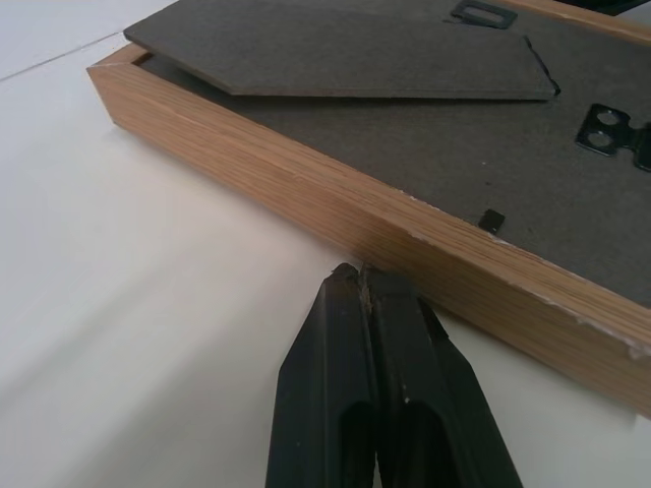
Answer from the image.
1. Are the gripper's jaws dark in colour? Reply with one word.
Yes
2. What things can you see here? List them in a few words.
Picture frame, black gripper jaws, white surface
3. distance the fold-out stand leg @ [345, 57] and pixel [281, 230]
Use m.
0.052 m
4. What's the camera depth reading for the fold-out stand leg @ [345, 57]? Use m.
0.112 m
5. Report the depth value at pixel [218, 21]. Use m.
0.119 m
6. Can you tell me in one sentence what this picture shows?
A black gripper is up against the wooden edge of a picture frame lying face down on a white surface, with its dark backing and stand showing.
